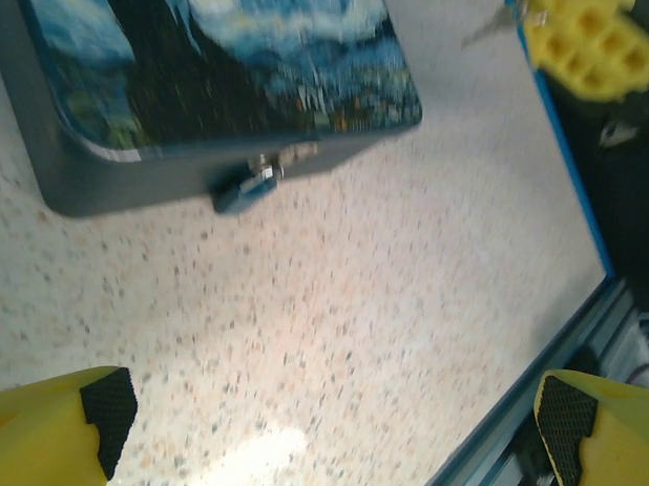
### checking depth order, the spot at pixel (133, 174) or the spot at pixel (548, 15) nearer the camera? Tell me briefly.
The spot at pixel (133, 174), I think.

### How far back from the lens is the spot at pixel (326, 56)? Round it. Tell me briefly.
Estimated at 18 cm.

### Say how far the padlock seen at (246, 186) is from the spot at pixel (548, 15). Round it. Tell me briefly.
Looks like 15 cm.

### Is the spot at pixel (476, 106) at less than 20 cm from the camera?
no

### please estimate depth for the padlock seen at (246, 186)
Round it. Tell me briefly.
About 19 cm.

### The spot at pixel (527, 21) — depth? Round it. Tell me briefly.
It's 17 cm away.

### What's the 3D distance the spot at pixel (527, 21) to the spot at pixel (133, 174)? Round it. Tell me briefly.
It comes to 17 cm.

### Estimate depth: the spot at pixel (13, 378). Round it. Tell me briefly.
Close to 15 cm.

